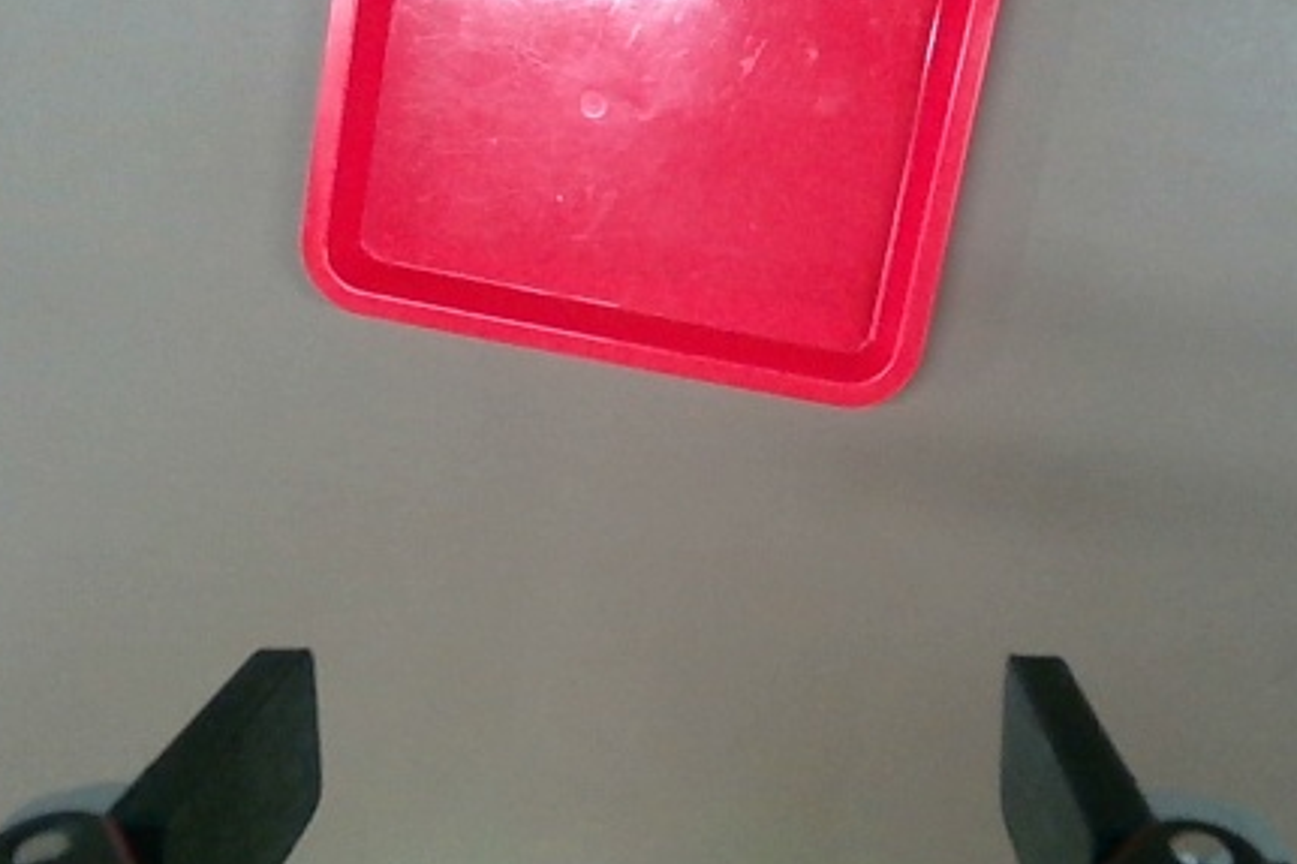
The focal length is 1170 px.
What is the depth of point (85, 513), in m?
0.677
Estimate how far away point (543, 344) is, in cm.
62.5
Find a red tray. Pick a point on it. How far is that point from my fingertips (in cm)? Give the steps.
Where the fingertips would meet: at (661, 725), depth ≈ 16.4 cm
Red tray: at (648, 97), depth ≈ 62.8 cm
Forward = object depth - fingertip depth = 62.8 - 16.4 = 46.4 cm
Right of the fingertips ≈ -3.6 cm
Down from the fingertips ≈ -16.2 cm
Straight-line distance = sqrt(forward^2 + right^2 + down^2) = sqrt(46.4^2 + (-3.6)^2 + (-16.2)^2) = 49.3 cm
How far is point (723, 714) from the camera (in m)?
0.691
